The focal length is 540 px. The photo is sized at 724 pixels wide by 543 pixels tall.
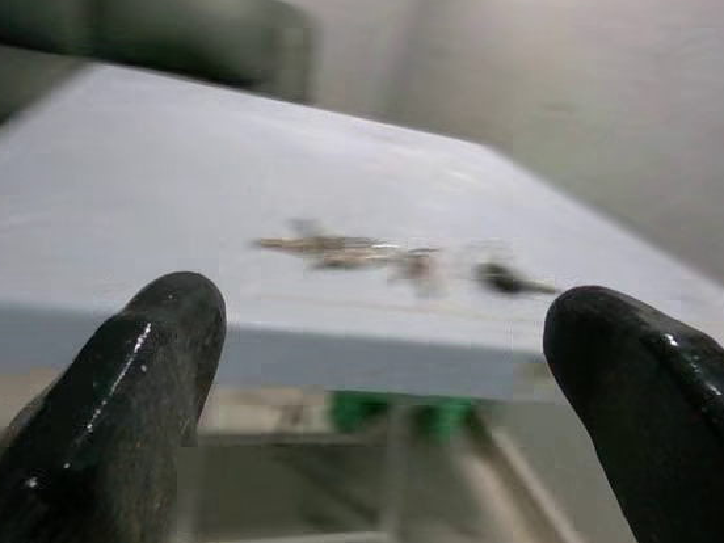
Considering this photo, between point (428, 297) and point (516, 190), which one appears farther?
point (516, 190)

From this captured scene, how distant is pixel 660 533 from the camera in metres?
0.073

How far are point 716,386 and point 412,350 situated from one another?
24.1cm

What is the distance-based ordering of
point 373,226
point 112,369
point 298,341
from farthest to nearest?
point 373,226 > point 298,341 > point 112,369

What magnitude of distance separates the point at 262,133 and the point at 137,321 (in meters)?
0.653

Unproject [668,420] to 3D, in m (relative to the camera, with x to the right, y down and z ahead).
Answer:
(0.040, 0.019, 0.070)

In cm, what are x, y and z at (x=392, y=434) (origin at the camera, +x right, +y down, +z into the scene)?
(5.1, 26.0, 86.0)

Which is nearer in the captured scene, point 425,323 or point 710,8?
point 425,323

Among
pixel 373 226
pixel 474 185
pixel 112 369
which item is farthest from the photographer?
pixel 474 185

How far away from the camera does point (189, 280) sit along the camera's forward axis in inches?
3.74

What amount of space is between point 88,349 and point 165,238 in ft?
0.913

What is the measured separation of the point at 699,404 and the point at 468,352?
255mm

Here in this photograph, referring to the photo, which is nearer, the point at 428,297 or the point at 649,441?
the point at 649,441

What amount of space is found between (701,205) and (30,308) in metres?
0.989

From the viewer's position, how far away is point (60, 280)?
0.257 meters

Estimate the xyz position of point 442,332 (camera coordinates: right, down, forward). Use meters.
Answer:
(0.049, 0.036, 0.323)

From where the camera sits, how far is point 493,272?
43.3cm

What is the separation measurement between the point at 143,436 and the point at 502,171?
2.830 feet

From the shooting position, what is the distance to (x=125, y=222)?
0.336m

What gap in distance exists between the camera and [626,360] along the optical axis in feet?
0.262

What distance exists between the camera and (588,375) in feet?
0.297

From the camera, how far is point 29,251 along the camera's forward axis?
0.895 ft

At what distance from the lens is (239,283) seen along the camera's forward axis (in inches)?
11.99
